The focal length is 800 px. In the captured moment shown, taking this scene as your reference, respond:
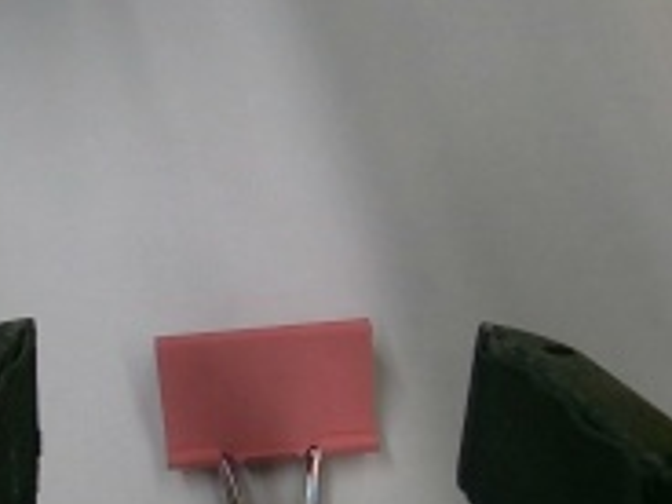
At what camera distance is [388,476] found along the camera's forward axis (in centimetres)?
16.3

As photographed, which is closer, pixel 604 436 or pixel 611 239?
pixel 604 436

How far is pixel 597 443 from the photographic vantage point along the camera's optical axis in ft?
0.258

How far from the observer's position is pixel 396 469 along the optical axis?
0.164 m

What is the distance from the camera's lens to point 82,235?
6.98 inches

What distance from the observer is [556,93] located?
207mm

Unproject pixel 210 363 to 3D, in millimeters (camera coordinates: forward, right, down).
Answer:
(150, -24, 21)

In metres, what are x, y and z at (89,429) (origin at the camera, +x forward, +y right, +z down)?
(0.159, -0.051, 0.037)

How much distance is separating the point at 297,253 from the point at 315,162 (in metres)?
0.024

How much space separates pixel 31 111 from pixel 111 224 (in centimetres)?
3.8

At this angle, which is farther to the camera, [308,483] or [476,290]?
[476,290]

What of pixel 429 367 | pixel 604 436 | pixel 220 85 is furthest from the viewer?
pixel 220 85

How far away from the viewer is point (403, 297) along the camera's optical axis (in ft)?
0.590

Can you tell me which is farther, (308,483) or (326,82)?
(326,82)

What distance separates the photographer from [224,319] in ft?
0.567

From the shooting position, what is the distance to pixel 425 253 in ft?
0.606

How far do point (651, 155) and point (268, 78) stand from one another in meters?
0.090

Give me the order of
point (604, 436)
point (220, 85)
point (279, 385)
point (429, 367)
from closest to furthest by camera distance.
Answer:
1. point (604, 436)
2. point (279, 385)
3. point (429, 367)
4. point (220, 85)

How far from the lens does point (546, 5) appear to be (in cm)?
21.8

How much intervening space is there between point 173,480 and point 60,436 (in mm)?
26

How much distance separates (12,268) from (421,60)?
0.111 m

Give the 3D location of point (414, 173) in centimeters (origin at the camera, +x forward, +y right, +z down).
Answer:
(19.3, 1.7, -1.8)

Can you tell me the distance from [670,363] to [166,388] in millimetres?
105
